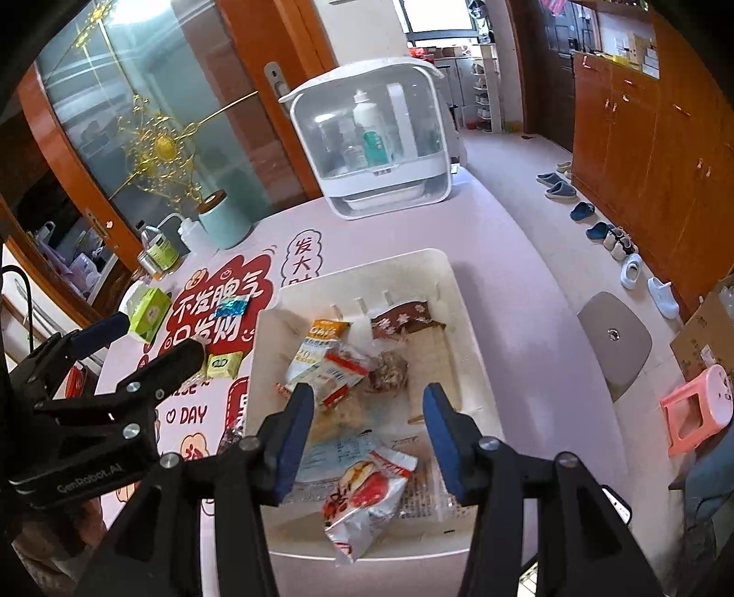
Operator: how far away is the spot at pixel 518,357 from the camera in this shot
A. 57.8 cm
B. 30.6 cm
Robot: B. 30.6 cm
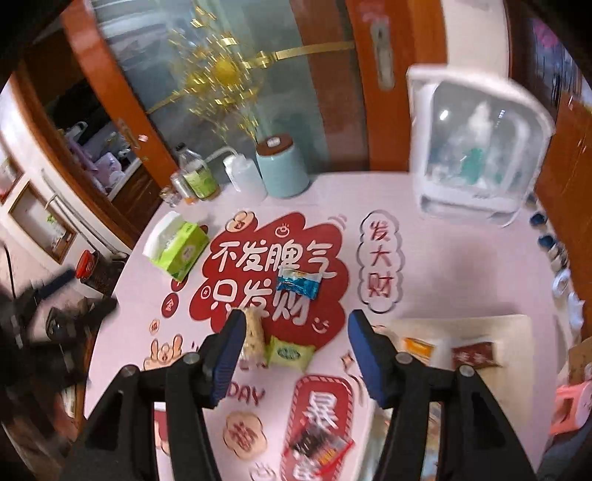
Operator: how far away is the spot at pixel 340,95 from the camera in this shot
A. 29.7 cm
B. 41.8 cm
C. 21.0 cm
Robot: B. 41.8 cm
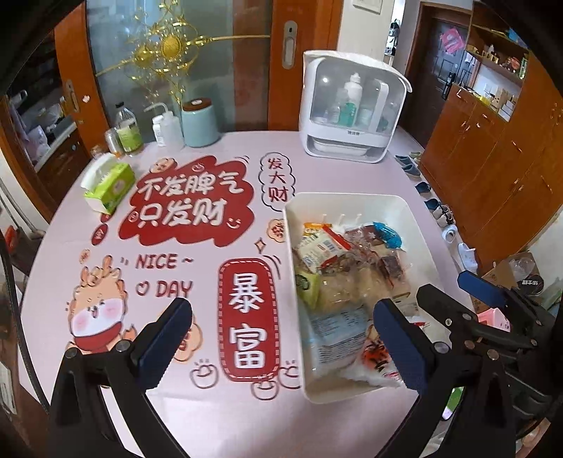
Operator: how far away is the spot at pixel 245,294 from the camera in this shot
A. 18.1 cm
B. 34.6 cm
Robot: B. 34.6 cm
